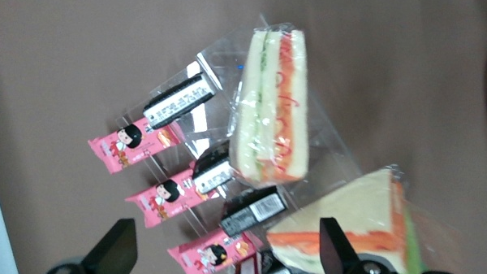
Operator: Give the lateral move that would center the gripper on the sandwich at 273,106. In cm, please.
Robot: 2.6 cm to the right
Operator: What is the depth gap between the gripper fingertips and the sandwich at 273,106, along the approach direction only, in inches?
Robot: 3.1 in
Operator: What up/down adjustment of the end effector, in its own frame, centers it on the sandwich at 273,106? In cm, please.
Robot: 4.8 cm up
